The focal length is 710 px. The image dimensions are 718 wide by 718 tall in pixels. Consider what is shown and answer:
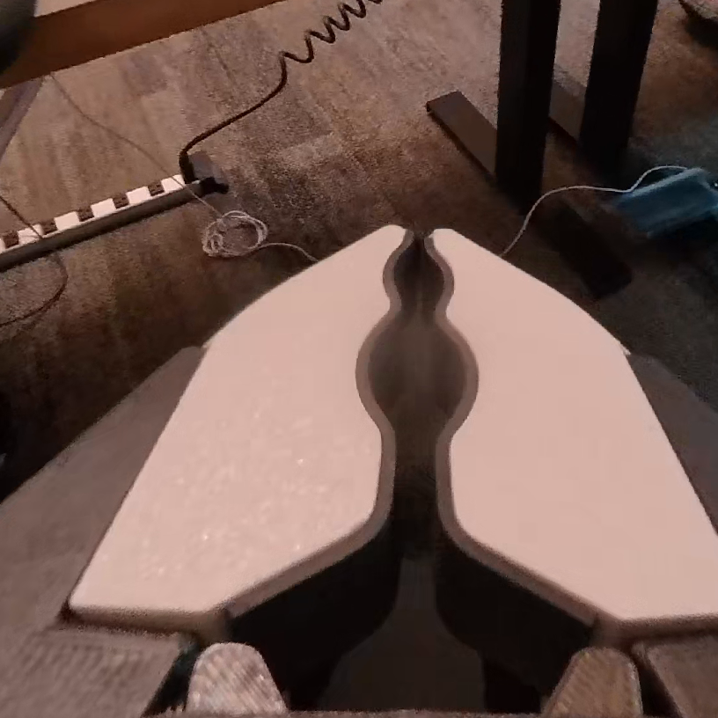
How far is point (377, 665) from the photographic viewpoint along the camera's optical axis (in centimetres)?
82.5

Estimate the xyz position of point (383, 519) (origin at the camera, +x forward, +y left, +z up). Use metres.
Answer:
(0.074, -0.003, -0.016)

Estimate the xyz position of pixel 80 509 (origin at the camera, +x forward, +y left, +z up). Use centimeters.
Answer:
(7.7, 2.8, -1.5)

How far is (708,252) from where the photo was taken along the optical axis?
1.105 meters

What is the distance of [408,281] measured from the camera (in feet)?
0.401

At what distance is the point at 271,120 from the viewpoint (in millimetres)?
1423

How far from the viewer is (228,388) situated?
0.297ft

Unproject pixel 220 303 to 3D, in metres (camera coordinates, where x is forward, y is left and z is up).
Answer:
(1.178, 0.220, 0.099)

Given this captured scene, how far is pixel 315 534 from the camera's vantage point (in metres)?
0.073

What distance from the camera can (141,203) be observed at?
128.1cm

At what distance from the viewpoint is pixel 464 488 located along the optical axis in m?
0.077

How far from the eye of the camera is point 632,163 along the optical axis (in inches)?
48.73
